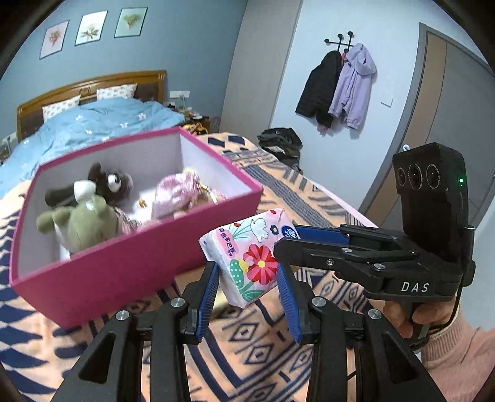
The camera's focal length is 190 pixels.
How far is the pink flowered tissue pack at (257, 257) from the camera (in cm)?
12.9
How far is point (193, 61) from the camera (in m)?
1.564
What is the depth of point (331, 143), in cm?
139.0
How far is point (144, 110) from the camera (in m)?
1.276
